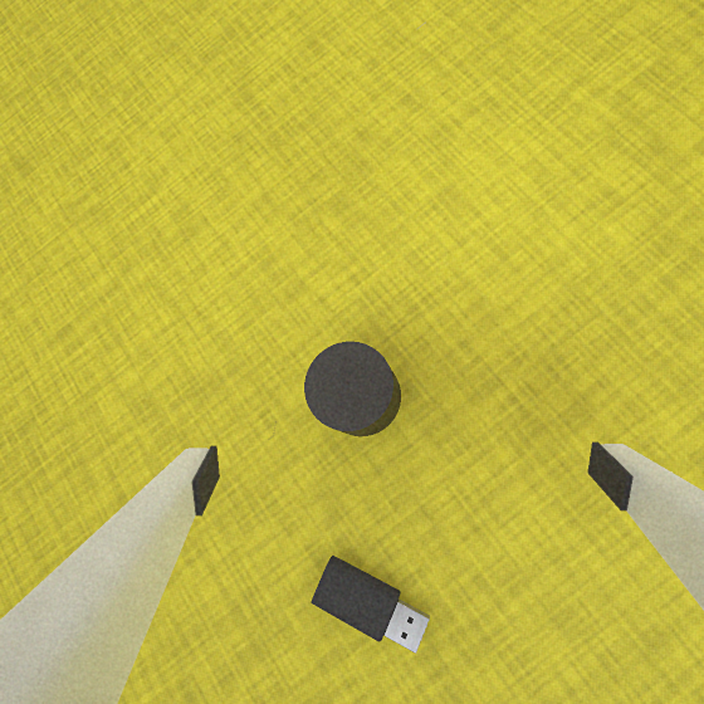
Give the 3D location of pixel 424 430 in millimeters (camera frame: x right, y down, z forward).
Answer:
(28, 30, 190)

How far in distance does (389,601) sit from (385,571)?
1.2 centimetres

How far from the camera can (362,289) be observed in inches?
8.21

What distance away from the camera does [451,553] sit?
0.179 m

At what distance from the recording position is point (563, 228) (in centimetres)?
19.8

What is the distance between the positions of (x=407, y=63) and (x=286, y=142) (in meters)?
0.067

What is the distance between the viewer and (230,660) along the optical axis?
0.185m

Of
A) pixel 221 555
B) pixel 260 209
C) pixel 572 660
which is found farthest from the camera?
pixel 260 209

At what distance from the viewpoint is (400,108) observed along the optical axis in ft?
0.738

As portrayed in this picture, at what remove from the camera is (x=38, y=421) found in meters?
0.224

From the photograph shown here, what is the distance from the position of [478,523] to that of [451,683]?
0.053 metres

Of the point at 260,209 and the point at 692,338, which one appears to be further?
the point at 260,209

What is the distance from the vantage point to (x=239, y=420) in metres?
0.206

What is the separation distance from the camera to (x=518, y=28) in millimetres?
223

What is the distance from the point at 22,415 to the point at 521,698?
0.231 meters

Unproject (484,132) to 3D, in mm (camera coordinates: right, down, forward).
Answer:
(57, -94, 214)

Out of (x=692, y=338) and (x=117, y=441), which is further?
(x=117, y=441)

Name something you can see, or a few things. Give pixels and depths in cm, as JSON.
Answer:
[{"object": "cap", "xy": [352, 389], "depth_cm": 17.2}, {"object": "USB stick", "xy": [368, 605], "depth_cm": 17.2}]
